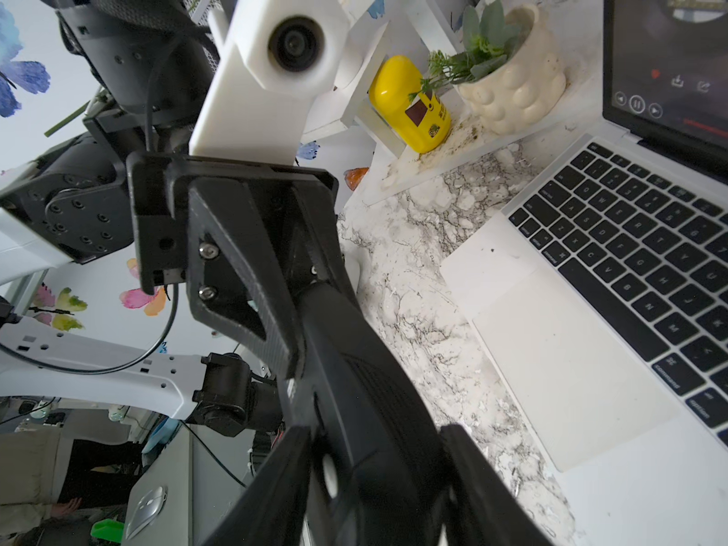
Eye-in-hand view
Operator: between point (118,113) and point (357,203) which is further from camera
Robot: Looking at point (118,113) and point (357,203), the one further back is point (357,203).
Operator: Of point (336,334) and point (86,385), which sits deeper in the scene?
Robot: Depth comparison of point (336,334) and point (86,385): the farther is point (86,385).
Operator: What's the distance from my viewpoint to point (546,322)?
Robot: The z-distance from the camera to point (546,322) is 10.5 inches.
